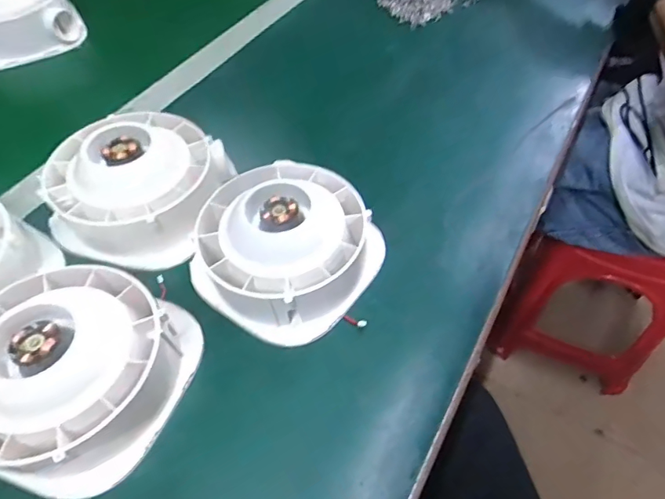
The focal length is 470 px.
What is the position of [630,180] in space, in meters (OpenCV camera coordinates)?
(0.431, -0.100, 0.625)

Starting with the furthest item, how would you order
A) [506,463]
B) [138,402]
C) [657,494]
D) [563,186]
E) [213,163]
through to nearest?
[657,494] → [563,186] → [506,463] → [213,163] → [138,402]

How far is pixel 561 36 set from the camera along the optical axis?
1.900 feet

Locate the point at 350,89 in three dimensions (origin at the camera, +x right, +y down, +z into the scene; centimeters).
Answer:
(2.3, -18.5, 54.1)

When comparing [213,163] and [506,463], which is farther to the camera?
[506,463]

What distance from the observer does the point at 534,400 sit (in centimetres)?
101.0

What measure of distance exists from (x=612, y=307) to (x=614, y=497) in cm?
42.8

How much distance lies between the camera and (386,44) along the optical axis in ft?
1.906

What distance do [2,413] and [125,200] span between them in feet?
0.549

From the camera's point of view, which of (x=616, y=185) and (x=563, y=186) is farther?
(x=563, y=186)

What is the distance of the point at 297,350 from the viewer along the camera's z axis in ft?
1.182

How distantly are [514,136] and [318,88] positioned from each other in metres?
0.229

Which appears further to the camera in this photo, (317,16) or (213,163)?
(317,16)

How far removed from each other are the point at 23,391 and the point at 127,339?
0.189ft

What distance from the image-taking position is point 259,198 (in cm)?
36.8

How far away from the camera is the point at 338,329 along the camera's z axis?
0.365 meters

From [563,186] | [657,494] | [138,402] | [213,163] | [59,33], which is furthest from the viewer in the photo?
[657,494]

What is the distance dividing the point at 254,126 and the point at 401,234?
0.718 feet

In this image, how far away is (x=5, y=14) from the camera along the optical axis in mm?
567

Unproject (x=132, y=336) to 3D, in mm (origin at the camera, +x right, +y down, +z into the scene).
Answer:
(-128, 57, 326)

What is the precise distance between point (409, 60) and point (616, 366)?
2.623ft

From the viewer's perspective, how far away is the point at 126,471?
318 millimetres

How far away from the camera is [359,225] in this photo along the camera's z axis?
36.6 centimetres
